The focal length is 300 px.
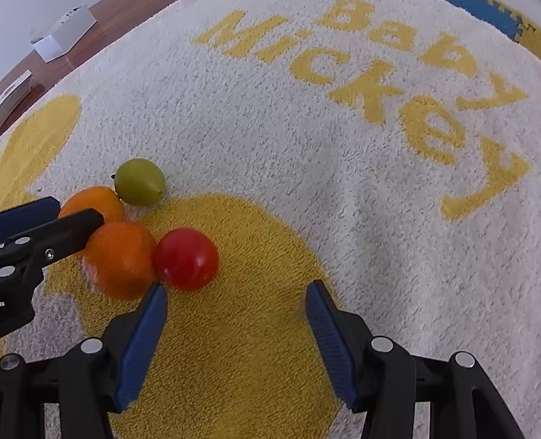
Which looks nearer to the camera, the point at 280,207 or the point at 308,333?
the point at 308,333

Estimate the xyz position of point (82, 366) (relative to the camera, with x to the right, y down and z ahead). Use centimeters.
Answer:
(-4.8, 4.0, 6.0)

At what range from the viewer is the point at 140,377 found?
7.5 cm

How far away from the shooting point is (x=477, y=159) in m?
0.139

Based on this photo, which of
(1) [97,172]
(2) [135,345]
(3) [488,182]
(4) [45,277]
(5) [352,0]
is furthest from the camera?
(5) [352,0]

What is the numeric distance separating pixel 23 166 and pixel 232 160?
22.8 centimetres

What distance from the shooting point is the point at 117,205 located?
5.86 inches

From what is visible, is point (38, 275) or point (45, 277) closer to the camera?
point (38, 275)

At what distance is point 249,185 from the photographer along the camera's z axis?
0.518 ft

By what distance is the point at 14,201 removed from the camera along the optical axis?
0.199 meters

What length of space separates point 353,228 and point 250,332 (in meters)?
0.066

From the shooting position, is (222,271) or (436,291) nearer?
(436,291)

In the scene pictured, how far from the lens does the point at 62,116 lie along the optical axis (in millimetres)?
238

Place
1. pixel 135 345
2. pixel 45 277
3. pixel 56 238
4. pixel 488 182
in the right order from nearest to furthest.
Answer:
pixel 135 345
pixel 56 238
pixel 488 182
pixel 45 277

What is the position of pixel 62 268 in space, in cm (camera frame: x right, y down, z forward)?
(-13.3, 3.3, 15.7)

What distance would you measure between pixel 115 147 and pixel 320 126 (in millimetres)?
146

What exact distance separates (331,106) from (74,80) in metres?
0.304

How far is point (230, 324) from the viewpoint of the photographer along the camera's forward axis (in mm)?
127

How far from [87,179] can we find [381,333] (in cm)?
20.9

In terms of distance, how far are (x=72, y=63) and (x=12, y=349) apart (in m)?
0.379

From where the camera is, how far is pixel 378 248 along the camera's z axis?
0.130 meters

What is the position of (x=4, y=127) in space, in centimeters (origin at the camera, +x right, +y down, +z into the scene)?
(-38.7, -13.6, 29.2)

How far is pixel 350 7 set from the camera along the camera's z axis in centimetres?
22.6
